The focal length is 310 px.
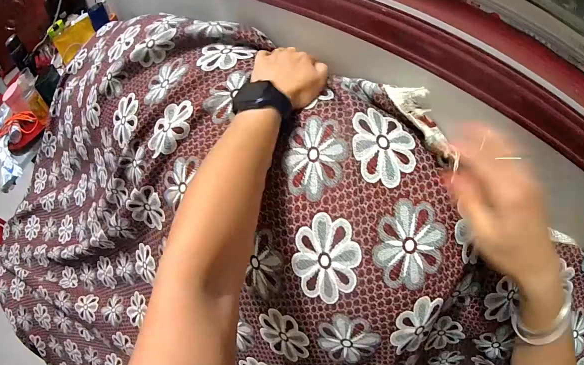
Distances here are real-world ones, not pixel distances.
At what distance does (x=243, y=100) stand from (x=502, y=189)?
26.1cm

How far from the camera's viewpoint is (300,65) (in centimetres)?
36.0

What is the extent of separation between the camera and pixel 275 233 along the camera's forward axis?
0.33m

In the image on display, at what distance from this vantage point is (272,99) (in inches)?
12.50

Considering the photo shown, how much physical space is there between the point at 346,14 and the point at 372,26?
3.6 centimetres

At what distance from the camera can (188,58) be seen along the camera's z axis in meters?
0.42

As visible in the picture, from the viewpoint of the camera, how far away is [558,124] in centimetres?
21.6

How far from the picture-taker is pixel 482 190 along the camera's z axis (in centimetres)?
20.0

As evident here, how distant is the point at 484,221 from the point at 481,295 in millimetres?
197

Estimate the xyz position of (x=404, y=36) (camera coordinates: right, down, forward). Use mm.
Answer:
(113, -155, 281)

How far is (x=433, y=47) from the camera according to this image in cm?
26.9

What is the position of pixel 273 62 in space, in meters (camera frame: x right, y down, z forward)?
(-0.028, -0.151, 0.371)

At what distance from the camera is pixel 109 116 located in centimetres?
48.1

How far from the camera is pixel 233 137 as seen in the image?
27.7 cm

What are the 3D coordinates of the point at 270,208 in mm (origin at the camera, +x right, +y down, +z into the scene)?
(-24, 29, 334)
